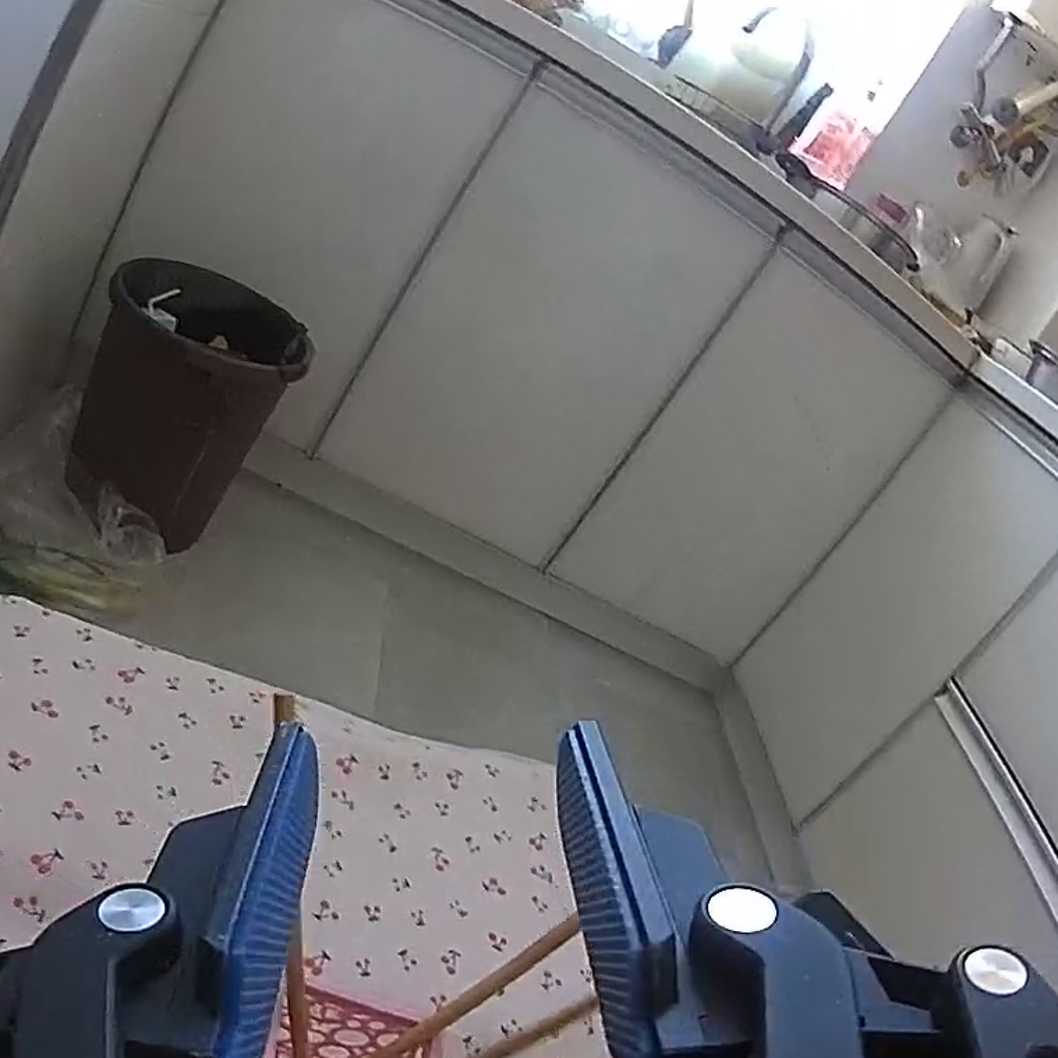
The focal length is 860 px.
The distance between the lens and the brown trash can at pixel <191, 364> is 87.7 cm.
